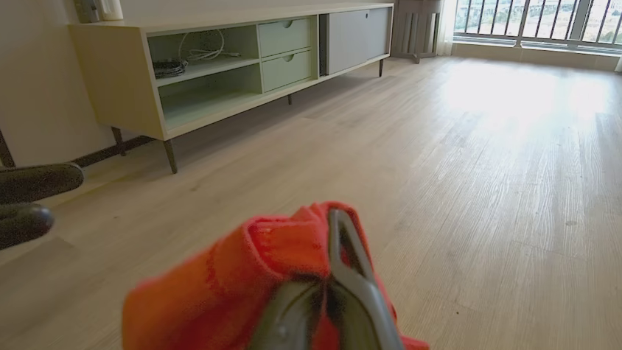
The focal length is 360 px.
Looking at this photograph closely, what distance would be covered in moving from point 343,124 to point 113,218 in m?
1.105

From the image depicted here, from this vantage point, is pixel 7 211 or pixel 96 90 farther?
pixel 96 90

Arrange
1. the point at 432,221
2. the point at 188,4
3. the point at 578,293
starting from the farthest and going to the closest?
the point at 188,4 → the point at 432,221 → the point at 578,293

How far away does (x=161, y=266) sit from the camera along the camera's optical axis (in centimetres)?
94.2

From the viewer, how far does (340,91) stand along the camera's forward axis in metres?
2.394

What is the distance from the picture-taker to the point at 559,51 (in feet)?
9.853

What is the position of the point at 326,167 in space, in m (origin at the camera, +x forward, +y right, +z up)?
(1.404, 0.062, 0.027)

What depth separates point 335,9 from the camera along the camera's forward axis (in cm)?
193.5

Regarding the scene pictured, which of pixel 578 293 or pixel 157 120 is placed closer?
pixel 578 293

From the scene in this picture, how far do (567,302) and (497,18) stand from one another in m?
3.391

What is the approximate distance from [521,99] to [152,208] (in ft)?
6.844

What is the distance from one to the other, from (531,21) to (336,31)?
236.8 centimetres

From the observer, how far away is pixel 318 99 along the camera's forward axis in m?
2.245

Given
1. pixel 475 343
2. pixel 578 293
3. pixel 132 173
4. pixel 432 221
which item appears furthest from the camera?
pixel 132 173

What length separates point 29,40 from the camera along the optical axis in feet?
4.000

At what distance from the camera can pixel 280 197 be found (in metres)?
1.221

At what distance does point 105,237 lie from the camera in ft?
3.493

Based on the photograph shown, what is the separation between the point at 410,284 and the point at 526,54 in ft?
10.292

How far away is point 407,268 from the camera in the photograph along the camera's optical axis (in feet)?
2.936

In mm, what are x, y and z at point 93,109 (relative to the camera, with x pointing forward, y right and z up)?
(1444, -852, 257)

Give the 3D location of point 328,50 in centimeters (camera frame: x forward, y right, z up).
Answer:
(198.3, 9.6, 68.2)

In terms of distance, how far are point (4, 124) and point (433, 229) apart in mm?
1420
